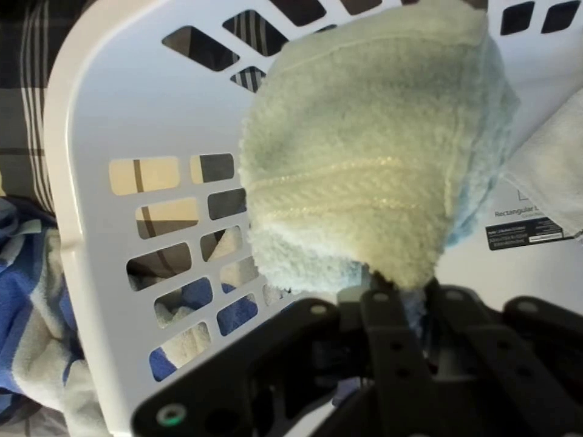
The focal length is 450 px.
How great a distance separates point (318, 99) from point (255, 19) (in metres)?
0.157

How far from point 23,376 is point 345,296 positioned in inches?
22.88

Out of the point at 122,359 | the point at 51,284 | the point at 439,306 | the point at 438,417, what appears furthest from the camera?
the point at 51,284

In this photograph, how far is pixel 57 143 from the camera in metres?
0.279

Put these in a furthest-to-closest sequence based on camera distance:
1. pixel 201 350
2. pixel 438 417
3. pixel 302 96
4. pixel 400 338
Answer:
pixel 201 350 > pixel 302 96 > pixel 400 338 > pixel 438 417

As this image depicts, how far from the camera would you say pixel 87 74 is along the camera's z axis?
0.264 metres

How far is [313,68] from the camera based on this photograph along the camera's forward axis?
15.3 cm

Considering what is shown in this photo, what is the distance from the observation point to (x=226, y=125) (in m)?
0.390

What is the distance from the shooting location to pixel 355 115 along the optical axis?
14.4 cm

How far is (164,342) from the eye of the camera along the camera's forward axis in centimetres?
33.2

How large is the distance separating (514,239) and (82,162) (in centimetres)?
37.7

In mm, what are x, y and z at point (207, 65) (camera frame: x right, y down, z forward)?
(-58, -107, 316)

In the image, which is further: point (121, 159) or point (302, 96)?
point (121, 159)

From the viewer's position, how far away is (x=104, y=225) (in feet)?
0.974

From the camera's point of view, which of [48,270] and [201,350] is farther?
[48,270]

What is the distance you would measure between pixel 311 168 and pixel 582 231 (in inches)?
13.97

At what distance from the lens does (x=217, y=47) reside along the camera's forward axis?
0.301m

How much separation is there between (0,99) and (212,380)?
678mm

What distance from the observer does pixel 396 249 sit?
0.438ft

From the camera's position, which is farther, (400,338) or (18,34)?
(18,34)

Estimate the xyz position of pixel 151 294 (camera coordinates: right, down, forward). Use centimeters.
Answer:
(-10.0, 5.5, 32.5)

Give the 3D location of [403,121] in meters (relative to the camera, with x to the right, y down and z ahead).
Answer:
(0.035, -0.030, 0.136)

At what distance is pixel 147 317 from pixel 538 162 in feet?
1.161
